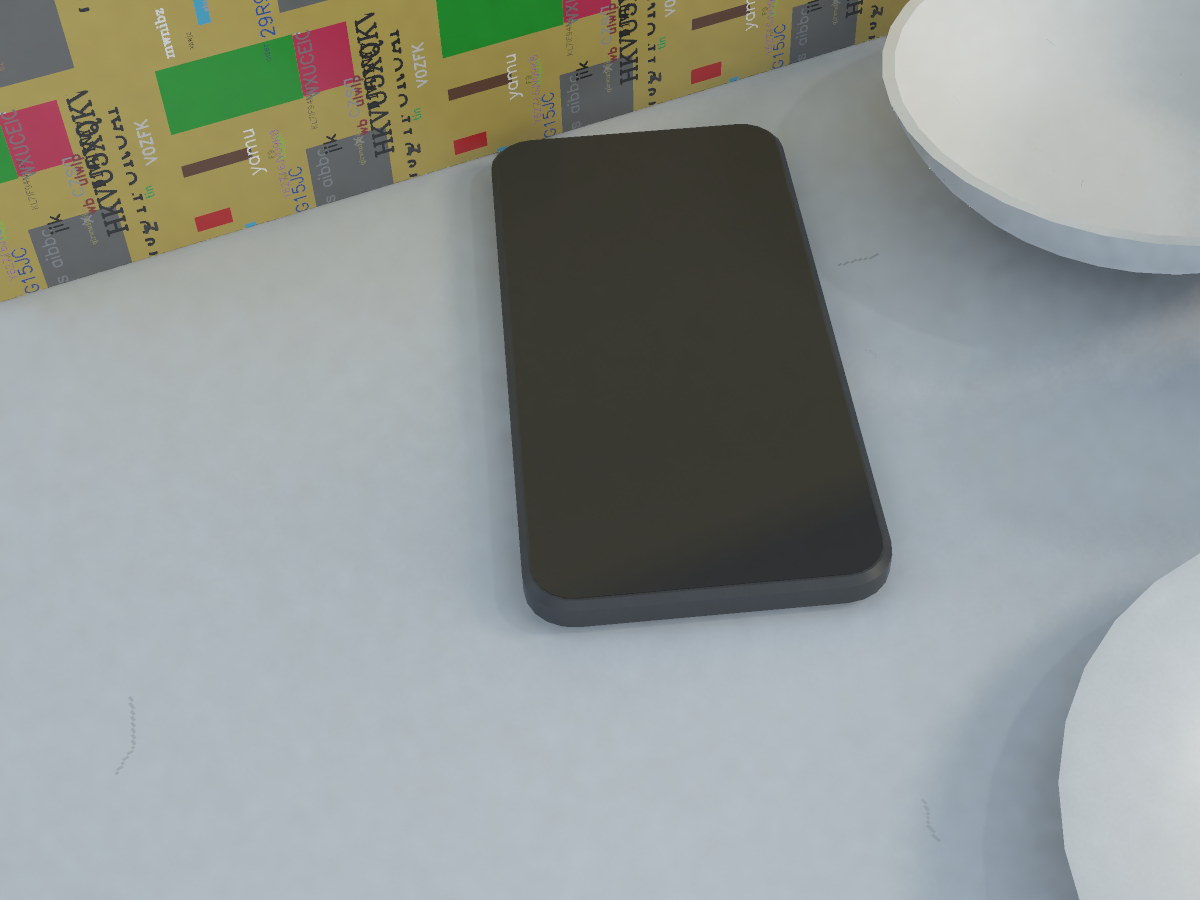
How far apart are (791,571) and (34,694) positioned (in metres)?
0.15

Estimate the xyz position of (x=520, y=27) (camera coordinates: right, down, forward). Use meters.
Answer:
(-0.020, -0.105, 0.422)

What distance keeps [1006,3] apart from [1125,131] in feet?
0.15

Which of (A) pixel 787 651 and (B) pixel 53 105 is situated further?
(B) pixel 53 105

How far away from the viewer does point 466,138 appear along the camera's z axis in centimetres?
43.8

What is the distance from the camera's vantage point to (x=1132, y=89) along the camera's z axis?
17.69 inches

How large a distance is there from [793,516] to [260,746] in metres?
0.11

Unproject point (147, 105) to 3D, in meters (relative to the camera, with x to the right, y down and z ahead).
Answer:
(-0.104, -0.079, 0.392)

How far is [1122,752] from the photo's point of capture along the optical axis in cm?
29.9

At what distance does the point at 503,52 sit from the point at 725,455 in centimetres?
13.1

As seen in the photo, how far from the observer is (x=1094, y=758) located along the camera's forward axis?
0.973 feet

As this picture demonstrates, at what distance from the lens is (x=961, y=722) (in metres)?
0.32

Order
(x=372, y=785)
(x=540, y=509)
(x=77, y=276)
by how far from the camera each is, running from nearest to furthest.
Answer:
(x=372, y=785), (x=540, y=509), (x=77, y=276)

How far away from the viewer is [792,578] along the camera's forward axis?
1.095 feet

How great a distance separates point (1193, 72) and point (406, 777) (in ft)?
0.93

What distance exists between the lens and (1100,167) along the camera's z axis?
0.43 metres

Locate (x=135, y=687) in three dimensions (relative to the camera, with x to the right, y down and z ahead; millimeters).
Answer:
(-90, 46, 331)

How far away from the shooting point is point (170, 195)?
410 mm

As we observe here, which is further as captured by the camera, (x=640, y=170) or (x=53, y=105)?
(x=640, y=170)

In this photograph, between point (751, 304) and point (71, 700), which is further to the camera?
point (751, 304)

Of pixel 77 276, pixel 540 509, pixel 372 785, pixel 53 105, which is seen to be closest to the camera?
pixel 372 785

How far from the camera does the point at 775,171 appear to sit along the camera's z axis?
0.42 meters

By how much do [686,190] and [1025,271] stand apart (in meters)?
0.08
